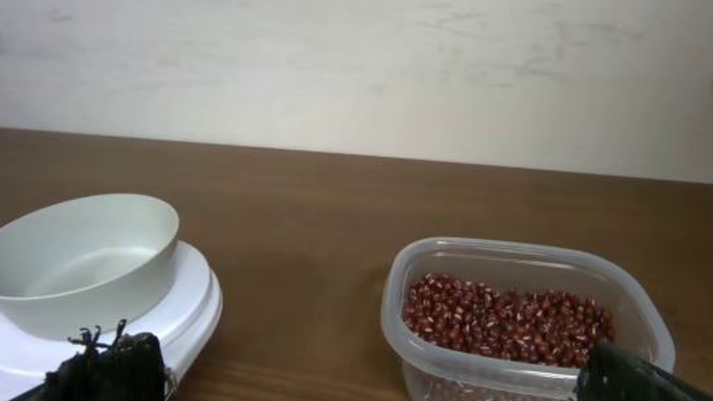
Relative to the camera, is the point at (316, 36) nearer than the point at (643, 224)? Answer yes or no.
no
Relative to the camera, is the point at (345, 196) nearer than the point at (8, 7)? Answer yes or no.
yes
Relative to the camera, is the point at (599, 216) nearer than the point at (585, 400)? Answer yes or no.
no
Let me know the depth of the point at (153, 87). Use inches. No need to be exact.
26in
how far between the point at (345, 196) and the point at (8, 7)
Use inches. No need to be exact.
22in
Let me check the distance from the point at (153, 87) to the point at (599, 216). Use inches. No need to be exact.
25in
